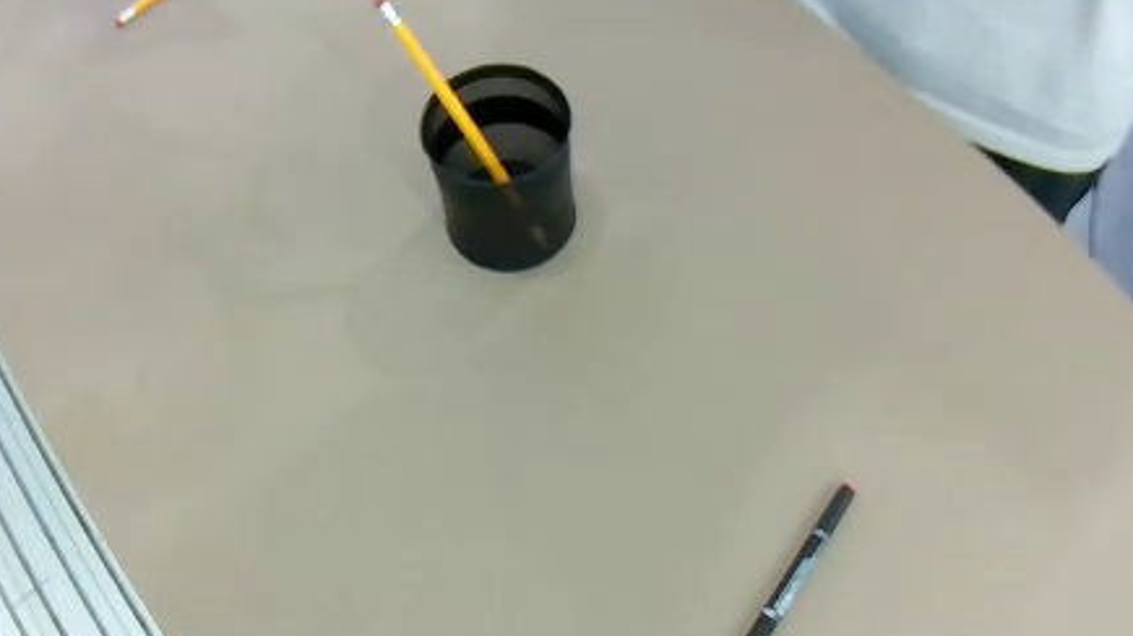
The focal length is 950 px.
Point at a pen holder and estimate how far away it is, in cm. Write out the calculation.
Position in the image: (511, 225)
Edges: (491, 65), (502, 269)
Span in the image = sqrt((502 - 491)^2 + (269 - 65)^2) = 204 px
Physical span: about 12.1 cm
Distance = focal length * physical span / span in the image = 950 * 12.1 / 204 = 56.3 cm
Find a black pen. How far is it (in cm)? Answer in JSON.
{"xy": [811, 551], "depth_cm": 48.7}
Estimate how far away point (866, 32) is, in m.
0.712
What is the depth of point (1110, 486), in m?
0.483
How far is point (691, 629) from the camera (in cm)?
49.0
